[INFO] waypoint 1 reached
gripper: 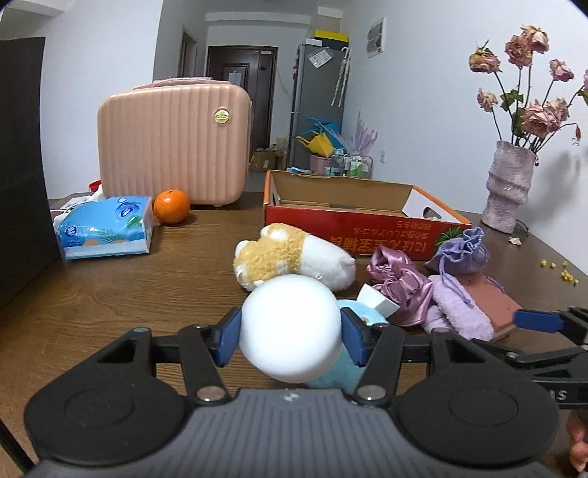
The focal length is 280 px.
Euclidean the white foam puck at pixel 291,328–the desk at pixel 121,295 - 239 mm.
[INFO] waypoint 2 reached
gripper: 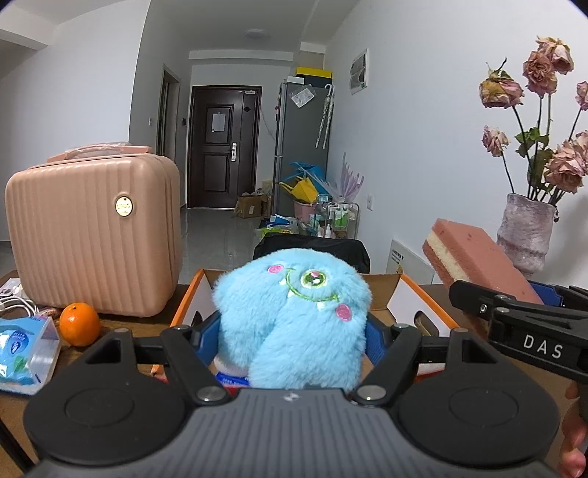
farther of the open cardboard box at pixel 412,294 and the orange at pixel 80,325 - The open cardboard box.
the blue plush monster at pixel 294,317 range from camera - 123 mm.
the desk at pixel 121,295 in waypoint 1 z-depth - 264 mm.
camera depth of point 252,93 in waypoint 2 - 4047 mm.
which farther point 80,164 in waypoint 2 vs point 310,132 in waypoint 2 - Point 310,132 in waypoint 2.
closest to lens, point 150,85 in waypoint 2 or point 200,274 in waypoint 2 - Point 200,274 in waypoint 2.
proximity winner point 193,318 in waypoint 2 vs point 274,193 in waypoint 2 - Point 193,318 in waypoint 2.
